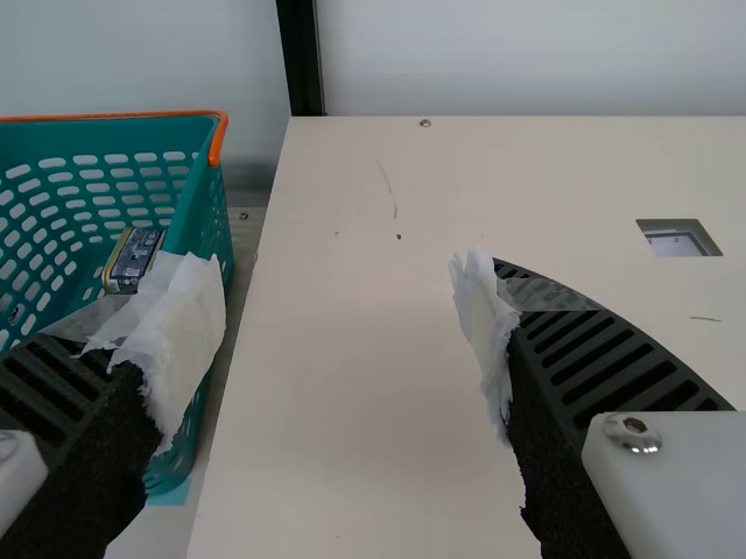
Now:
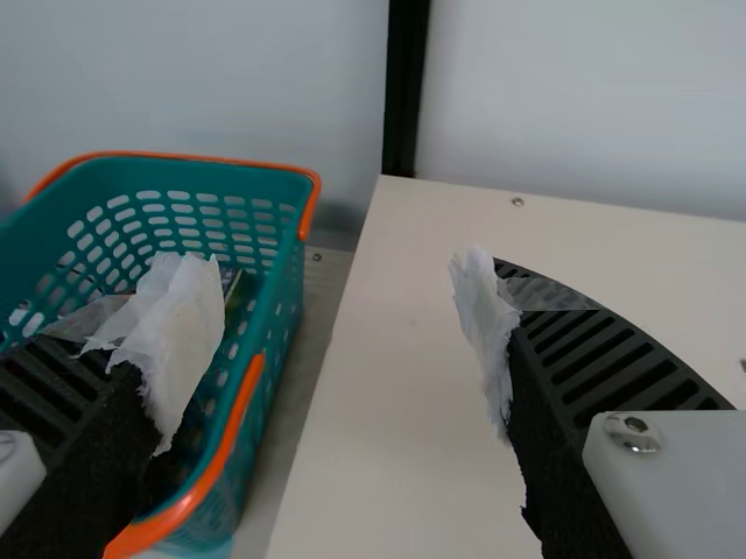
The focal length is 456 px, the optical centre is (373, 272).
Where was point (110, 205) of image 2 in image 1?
[9, 175]
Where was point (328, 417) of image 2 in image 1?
[261, 323]
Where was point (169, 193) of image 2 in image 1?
[75, 159]
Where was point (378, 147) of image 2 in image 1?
[286, 94]
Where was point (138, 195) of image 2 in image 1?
[40, 163]
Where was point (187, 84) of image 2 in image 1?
[78, 50]
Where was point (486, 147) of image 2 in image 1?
[389, 80]
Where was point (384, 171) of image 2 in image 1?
[294, 113]
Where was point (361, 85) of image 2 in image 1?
[258, 30]
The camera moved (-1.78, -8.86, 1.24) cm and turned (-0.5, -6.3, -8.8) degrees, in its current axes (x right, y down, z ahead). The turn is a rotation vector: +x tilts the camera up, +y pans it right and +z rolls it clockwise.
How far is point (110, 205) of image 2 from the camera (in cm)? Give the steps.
Same point in image 1: (9, 175)
Lens distortion: small
With the camera's turn undone = (9, 175) rotated by (0.5, 6.3, 8.8) degrees = (101, 131)
Shift in y = 131 - 205 = -74 px
Pixels from centre = 131 - 272 = -141 px
Depth = (focal length * move down - pixels from centre * move ahead) / shift = (456 * (-8.86) - (-141) * 1.24) / (-74) = (-4040.16 - (-174.84)) / (-74) = -3865.32 / (-74) = 52.2 cm
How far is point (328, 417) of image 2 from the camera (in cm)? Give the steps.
Same point in image 1: (261, 323)
Lens distortion: small
With the camera's turn undone = (261, 323) rotated by (0.5, 6.3, 8.8) degrees = (307, 304)
Shift in y = 304 - 417 = -113 px
Pixels from centre = 304 - 272 = 32 px
Depth = (focal length * move down - pixels from centre * move ahead) / shift = (456 * (-8.86) - 32 * 1.24) / (-113) = (-4040.16 - 39.68) / (-113) = -4079.84 / (-113) = 36.1 cm
